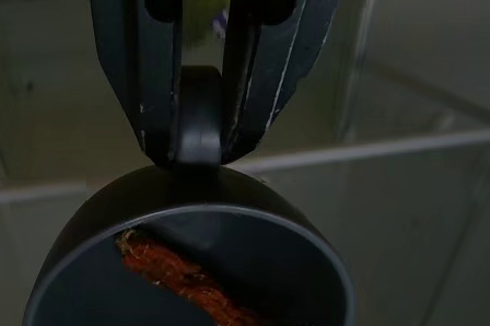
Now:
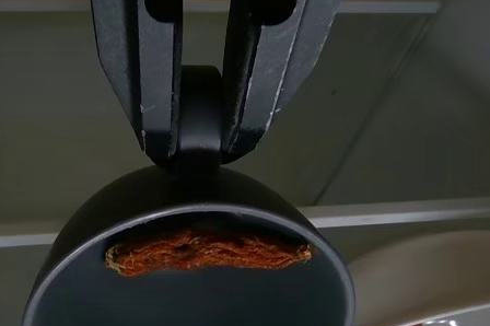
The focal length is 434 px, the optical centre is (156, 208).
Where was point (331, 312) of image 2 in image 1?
on the gripper
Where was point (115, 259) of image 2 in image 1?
on the gripper
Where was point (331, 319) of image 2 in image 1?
on the gripper
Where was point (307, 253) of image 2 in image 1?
on the gripper
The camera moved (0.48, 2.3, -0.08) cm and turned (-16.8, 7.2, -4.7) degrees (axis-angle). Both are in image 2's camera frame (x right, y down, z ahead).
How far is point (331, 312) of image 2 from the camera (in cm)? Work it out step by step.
In image 1: it moves with the camera, so can't triangulate
Estimated depth ≈ 13.0 cm
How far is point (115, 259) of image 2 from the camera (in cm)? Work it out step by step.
In image 1: it moves with the camera, so can't triangulate
Estimated depth ≈ 11.4 cm
